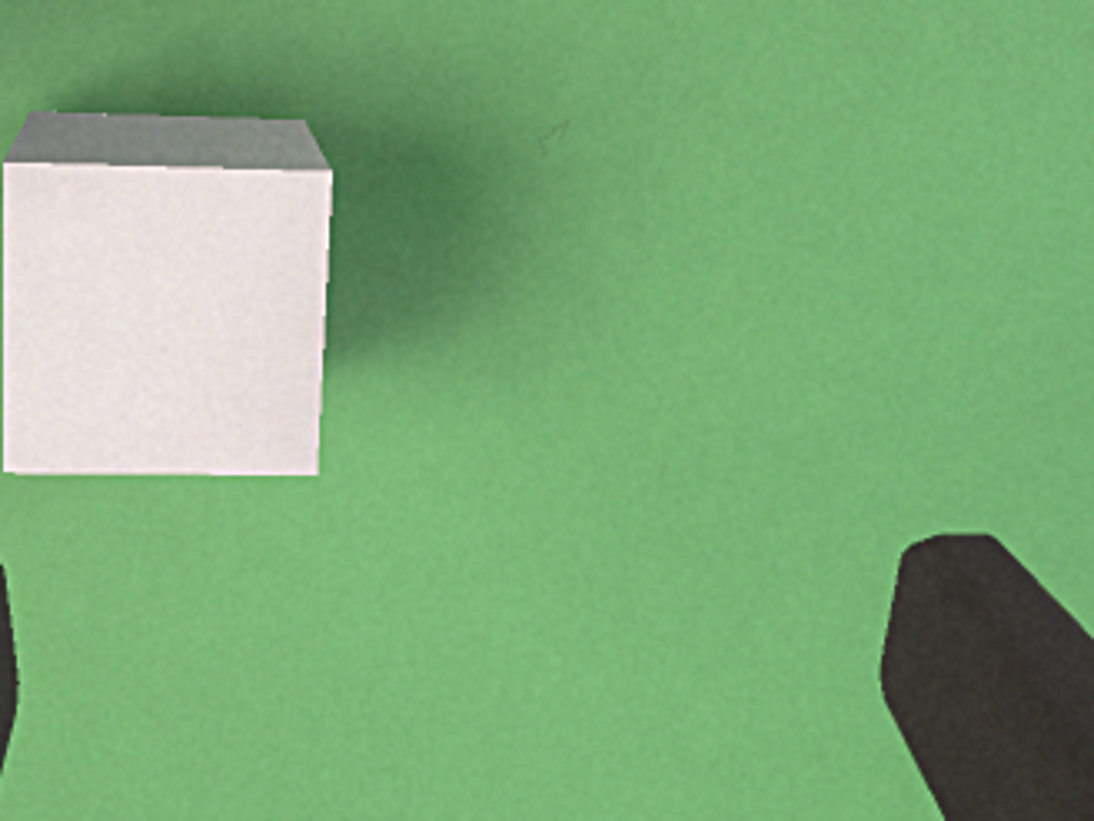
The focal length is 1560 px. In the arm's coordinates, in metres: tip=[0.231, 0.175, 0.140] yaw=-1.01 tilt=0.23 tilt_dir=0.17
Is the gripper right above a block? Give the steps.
Block: at (164, 294)
Spot straight below the gripper: (335, 315)
Offset right in the image ≈ -0.021 m
Offset up in the image ≈ 0.013 m
Image right, in the arm's axes = (cos(yaw), sin(yaw)) = (cos(-1.01), sin(-1.01)) = (0.532, -0.847)
Image up, in the arm's axes = (-sin(yaw), cos(yaw)) = (0.847, 0.532)
Move = offset right × image right + offset up × image up = -0.021 × (0.532, -0.847) + 0.013 × (0.847, 0.532) = (0.000, 0.025) m
New position = tip + move = (0.231, 0.175) + (0.000, 0.025) = (0.231, 0.200) m
Distance to move = √(0.000² + 0.025²) = 0.025 m
Lined up (within 0.02 m)? 0.025 ≥ 0.02, so no
